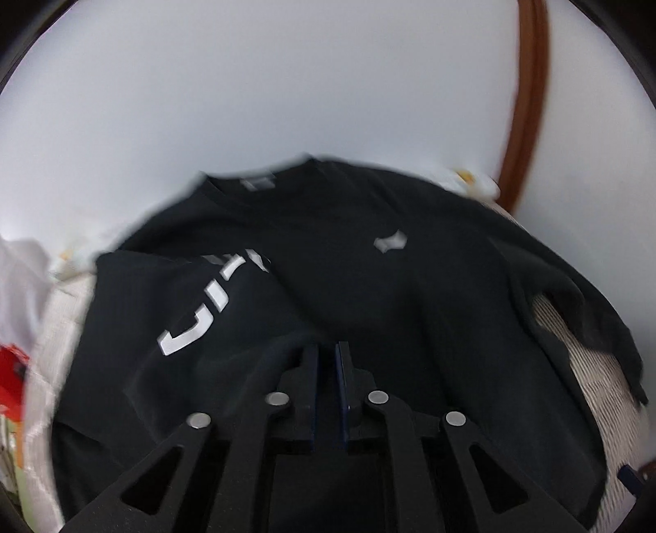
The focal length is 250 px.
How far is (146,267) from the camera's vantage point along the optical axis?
0.742ft

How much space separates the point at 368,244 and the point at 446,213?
13.0 centimetres

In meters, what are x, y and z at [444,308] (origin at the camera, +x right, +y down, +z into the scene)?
(0.104, 0.024, 0.201)

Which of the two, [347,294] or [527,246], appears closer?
[347,294]

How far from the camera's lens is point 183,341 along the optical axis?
6.80 inches

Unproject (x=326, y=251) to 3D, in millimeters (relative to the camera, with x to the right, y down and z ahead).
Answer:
(2, -29, 255)

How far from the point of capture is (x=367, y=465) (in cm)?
11.9

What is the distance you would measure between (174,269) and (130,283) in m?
0.05

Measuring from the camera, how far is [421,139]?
33.6cm

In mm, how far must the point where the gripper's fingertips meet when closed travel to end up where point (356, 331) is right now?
64

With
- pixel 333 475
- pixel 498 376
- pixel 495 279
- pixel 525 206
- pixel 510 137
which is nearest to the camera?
pixel 333 475

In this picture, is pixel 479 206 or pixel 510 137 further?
pixel 510 137

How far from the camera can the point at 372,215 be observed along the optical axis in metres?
0.29

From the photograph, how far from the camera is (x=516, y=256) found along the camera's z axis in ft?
0.79

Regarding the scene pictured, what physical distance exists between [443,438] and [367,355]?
0.12m

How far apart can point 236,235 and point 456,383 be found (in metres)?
0.26

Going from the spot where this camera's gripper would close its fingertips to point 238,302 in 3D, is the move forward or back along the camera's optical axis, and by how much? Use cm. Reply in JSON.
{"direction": "forward", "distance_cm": 6.7}

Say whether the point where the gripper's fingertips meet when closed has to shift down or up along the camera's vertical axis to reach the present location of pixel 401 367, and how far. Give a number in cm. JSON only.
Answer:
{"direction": "down", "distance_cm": 2.6}

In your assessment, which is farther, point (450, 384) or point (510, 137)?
point (510, 137)

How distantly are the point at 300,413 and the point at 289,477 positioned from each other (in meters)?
0.08

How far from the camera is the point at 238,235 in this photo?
27.2cm

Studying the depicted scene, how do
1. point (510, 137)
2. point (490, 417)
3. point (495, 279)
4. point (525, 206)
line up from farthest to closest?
point (525, 206), point (510, 137), point (495, 279), point (490, 417)

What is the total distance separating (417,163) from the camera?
1.192 feet

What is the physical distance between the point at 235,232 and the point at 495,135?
19.73 inches

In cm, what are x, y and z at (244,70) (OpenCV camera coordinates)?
(-9.6, -25.3, 21.4)

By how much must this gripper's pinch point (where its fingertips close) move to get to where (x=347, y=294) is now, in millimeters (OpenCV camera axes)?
(20, -23, 86)

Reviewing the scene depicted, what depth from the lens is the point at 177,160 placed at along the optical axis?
27.1 centimetres
